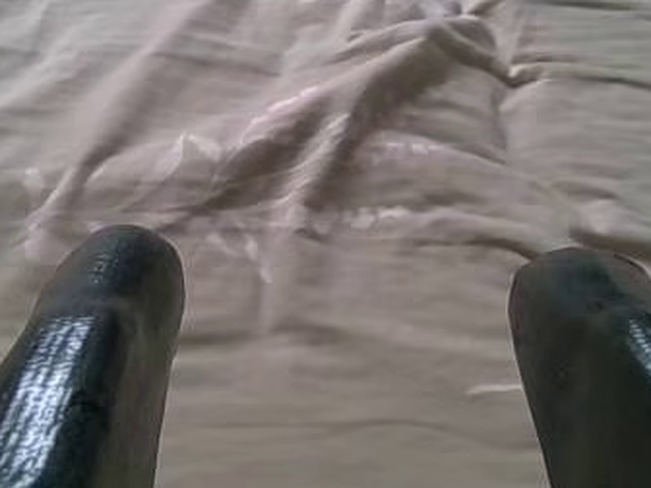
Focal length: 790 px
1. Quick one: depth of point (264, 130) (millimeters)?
404 millimeters
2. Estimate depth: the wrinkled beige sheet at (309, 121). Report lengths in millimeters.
410 millimeters
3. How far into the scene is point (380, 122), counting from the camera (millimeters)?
421 millimeters
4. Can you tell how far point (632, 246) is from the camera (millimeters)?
385 millimeters
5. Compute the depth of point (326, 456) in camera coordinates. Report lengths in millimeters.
307 millimeters
